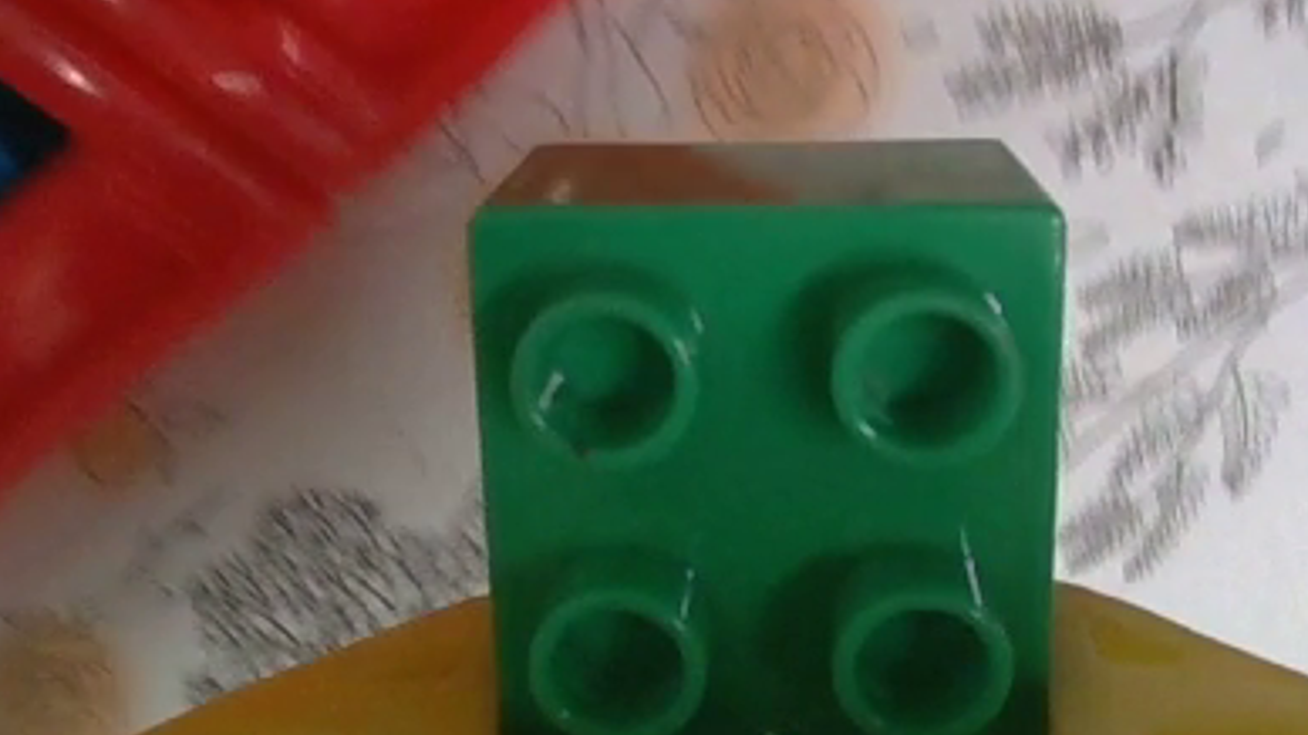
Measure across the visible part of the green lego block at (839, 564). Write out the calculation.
Actual size: about 3.1 cm
Endpoints: (493, 564), (1050, 564)
Size in the image = 1050 - 493 = 557 px
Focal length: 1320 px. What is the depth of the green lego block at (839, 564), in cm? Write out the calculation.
Depth = focal length * actual size / size in the image = 1320 * 3.1 / 557 = 7.3 cm
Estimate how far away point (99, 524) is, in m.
0.197
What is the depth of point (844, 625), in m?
0.069
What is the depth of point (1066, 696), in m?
0.074
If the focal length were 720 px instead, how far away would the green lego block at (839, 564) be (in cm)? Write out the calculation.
Depth = focal length * actual size / size in the image = 720 * 3.1 / 557 = 4.0 cm
